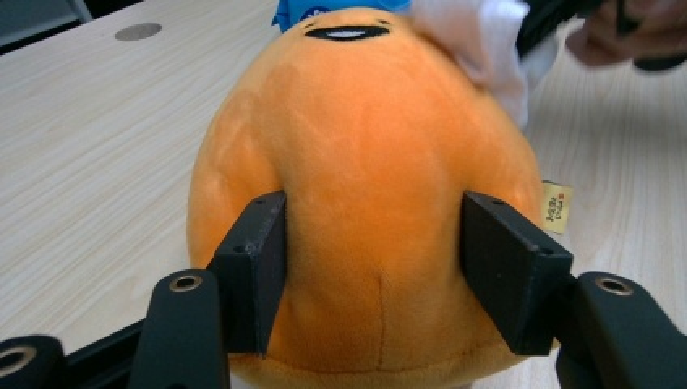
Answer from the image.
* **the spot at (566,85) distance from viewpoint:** 0.275 meters
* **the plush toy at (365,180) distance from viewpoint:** 0.087 meters
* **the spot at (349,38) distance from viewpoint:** 0.105 meters
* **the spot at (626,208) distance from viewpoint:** 0.187 meters
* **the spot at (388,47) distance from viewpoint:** 0.100 meters
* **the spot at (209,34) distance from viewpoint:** 0.372 meters
